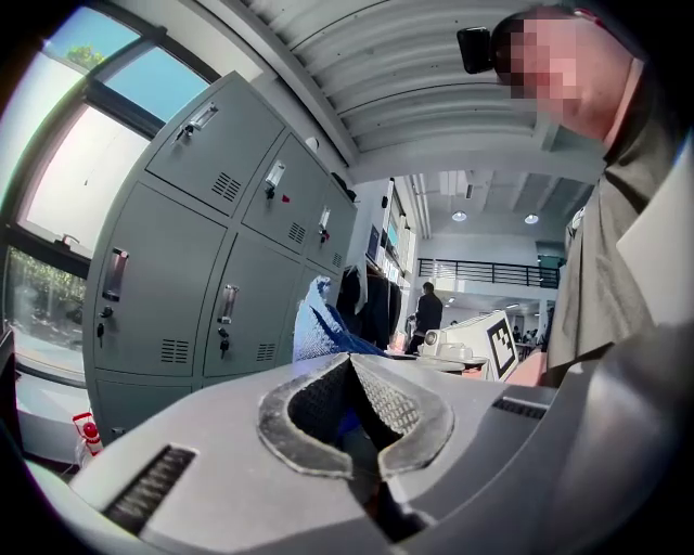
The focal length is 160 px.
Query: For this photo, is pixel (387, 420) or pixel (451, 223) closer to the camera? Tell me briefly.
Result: pixel (387, 420)
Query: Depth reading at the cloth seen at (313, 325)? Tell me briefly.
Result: Looks like 4.0 inches.
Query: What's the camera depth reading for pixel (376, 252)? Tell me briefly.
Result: It's roughly 91.9 inches from the lens.
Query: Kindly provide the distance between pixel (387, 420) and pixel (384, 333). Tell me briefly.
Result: Close to 58.4 inches.
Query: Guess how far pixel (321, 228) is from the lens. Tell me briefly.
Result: It's about 28.0 inches away.
